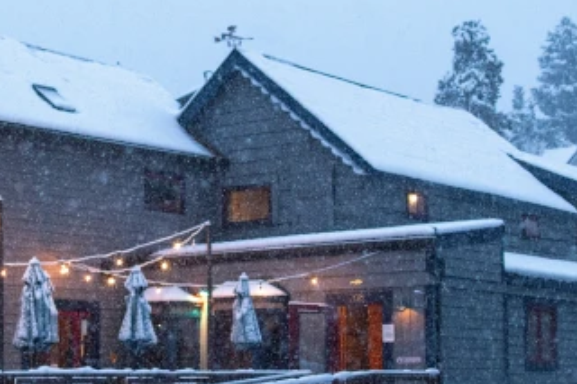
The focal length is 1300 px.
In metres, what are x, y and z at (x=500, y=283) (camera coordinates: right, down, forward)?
(4.35, 1.90, 27.42)

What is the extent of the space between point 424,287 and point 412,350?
1.28 m

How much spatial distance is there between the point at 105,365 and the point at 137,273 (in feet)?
16.2

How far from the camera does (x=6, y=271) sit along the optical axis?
2593cm

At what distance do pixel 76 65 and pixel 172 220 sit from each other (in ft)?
17.8

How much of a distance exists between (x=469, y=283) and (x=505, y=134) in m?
52.8

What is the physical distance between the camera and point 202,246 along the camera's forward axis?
97.8 feet

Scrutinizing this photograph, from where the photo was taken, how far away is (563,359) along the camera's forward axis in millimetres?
29880

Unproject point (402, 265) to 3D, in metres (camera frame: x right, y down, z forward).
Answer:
(2.21, 1.44, 25.67)

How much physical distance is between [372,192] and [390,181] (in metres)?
0.49

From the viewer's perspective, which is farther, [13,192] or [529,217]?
[529,217]

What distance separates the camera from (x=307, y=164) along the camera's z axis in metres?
30.6

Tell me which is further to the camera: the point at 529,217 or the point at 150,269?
the point at 529,217

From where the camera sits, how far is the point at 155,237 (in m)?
29.9

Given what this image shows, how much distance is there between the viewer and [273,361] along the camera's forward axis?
1086 inches

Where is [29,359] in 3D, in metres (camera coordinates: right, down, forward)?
(-4.83, 3.14, 23.94)

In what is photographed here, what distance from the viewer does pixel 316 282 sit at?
26.9 metres

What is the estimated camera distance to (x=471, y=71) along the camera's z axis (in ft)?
238

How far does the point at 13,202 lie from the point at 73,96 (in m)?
4.30

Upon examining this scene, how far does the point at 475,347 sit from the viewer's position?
2634 centimetres

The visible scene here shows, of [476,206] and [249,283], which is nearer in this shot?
[249,283]
